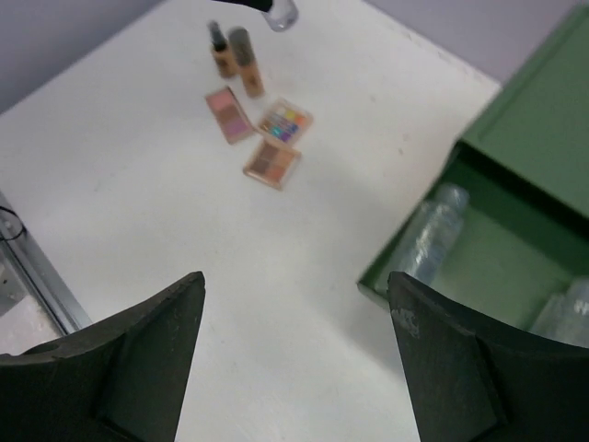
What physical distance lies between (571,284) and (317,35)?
554 millimetres

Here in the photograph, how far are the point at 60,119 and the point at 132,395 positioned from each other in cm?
69.9

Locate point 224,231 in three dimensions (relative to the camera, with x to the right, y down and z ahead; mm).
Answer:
(-108, 12, 524)

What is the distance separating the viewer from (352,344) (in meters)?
0.453

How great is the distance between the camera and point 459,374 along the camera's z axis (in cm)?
8.4

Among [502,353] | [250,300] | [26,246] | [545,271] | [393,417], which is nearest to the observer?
[502,353]

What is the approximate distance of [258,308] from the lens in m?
0.480

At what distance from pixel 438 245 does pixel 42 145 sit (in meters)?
0.650

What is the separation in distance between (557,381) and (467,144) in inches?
10.94

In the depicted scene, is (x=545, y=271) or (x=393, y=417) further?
(x=393, y=417)

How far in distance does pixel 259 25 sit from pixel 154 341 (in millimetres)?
700

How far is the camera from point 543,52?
319 millimetres

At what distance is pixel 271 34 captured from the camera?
2.162ft

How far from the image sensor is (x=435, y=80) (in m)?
0.591

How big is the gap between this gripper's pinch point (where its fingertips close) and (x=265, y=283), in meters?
0.350

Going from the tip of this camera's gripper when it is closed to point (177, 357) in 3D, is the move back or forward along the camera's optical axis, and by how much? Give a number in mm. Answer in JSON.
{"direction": "back", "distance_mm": 33}

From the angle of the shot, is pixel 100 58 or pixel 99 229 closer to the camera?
pixel 99 229

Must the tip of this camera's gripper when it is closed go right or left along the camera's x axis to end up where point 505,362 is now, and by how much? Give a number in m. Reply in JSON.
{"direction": "right", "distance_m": 0.040}

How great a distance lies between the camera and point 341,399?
431mm

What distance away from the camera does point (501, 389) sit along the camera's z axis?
0.067 metres

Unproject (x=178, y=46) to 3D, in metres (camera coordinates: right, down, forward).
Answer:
(-0.225, -0.330, 0.669)

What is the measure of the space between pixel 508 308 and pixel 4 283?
63.6 centimetres

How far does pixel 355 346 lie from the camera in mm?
452

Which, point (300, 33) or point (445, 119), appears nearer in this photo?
point (445, 119)

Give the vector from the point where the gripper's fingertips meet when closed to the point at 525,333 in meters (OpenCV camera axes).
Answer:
(0.053, 0.002, -0.067)

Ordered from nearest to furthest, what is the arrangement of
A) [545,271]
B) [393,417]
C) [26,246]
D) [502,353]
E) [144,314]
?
[502,353] < [144,314] < [545,271] < [393,417] < [26,246]

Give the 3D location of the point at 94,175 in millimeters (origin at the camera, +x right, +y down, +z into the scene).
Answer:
(-330, -78, 579)
